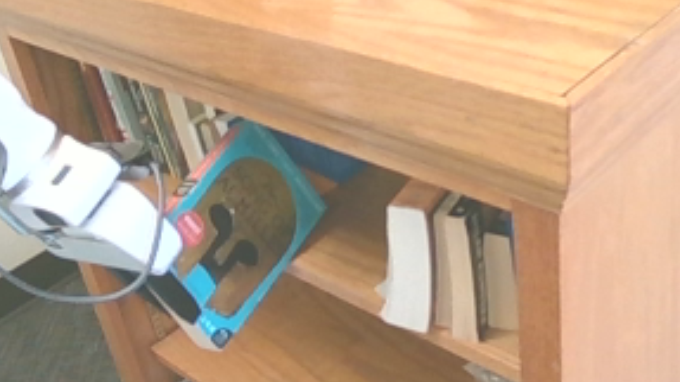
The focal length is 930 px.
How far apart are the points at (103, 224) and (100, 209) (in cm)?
1.3
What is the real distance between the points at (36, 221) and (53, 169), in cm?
4.5
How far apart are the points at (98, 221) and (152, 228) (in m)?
0.04
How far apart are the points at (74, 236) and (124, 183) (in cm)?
10.0
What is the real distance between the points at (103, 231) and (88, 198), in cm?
2.8
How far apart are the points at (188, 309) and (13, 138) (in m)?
0.24
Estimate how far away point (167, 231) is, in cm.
75.9
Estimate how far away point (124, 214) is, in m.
0.74
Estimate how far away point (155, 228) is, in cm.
75.2
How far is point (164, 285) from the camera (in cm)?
84.7
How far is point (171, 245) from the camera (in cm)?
76.2
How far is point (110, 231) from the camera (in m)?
0.73
